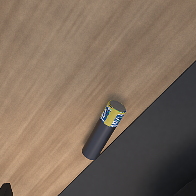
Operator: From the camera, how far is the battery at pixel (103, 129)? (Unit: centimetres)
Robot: 16.7 cm
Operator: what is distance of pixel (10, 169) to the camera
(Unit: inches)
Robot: 8.0 in
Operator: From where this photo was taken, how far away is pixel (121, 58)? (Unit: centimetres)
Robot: 15.5 cm
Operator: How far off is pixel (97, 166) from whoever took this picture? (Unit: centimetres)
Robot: 20.3 cm
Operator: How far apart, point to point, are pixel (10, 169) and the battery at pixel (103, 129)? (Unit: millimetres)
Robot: 99 mm
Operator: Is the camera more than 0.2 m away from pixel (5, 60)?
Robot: No
